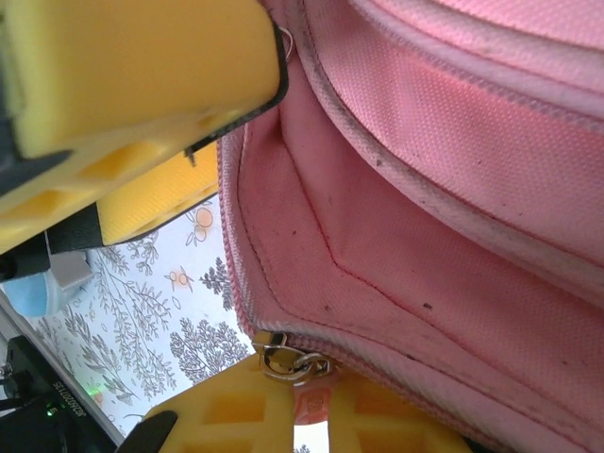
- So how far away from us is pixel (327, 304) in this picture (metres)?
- It's about 0.078m away.
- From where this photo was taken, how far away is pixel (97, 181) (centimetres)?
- It's 5.1cm away.
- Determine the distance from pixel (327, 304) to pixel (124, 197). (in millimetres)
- It comes to 65mm.
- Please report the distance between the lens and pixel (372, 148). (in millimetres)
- Approximately 107mm.
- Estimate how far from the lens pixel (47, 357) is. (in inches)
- Pixel (47, 357) sits about 13.0in away.
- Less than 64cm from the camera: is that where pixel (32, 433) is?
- Yes
